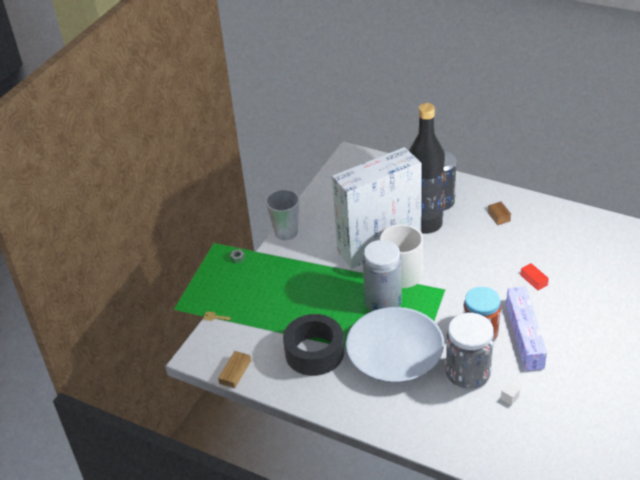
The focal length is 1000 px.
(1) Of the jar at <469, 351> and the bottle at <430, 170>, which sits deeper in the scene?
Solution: the bottle
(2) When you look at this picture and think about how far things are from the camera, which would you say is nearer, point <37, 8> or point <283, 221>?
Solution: point <283, 221>
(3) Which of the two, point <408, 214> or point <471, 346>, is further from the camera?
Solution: point <408, 214>
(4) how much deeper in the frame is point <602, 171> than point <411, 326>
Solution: 1.47 m
